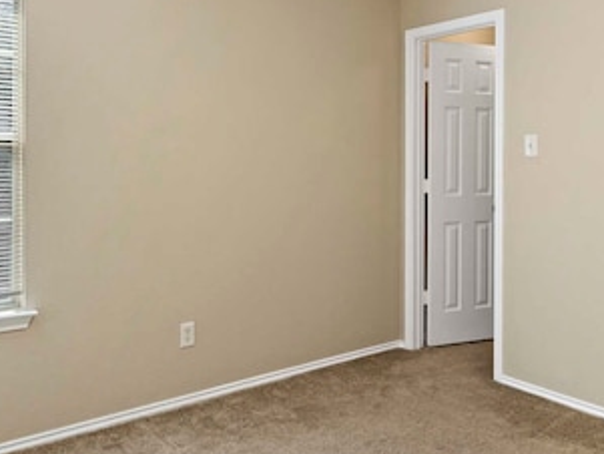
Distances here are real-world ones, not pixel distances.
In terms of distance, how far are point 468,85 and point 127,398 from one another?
2887 millimetres

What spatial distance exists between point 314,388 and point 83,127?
1833 millimetres

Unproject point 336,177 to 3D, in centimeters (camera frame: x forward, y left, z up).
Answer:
(389, -20, 30)

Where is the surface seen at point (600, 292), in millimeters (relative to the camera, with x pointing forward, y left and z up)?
(3213, -1464, -312)

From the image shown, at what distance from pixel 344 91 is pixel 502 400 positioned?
1946 millimetres

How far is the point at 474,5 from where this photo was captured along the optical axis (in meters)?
3.65

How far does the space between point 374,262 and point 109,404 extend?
1.84 metres

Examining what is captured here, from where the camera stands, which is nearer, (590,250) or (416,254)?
(590,250)

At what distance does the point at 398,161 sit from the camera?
4206 mm

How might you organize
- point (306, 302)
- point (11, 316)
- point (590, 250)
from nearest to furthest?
point (11, 316), point (590, 250), point (306, 302)

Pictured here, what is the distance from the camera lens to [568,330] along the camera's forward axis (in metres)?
3.36

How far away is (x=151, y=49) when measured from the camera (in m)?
3.06

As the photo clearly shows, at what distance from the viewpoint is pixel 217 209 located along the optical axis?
3.38m

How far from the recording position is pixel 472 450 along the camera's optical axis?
286 centimetres

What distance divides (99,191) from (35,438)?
3.64 feet

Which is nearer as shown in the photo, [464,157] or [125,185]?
[125,185]

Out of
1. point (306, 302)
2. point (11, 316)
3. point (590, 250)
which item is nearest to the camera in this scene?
point (11, 316)

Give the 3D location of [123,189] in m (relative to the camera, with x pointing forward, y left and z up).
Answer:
(3.03, 0.85, 0.18)

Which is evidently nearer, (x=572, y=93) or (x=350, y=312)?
(x=572, y=93)

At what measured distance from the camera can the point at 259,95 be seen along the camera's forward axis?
3492 mm

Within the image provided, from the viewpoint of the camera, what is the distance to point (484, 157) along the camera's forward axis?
4.45 metres

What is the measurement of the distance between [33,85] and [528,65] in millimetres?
2484

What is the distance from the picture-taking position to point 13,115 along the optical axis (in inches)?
106
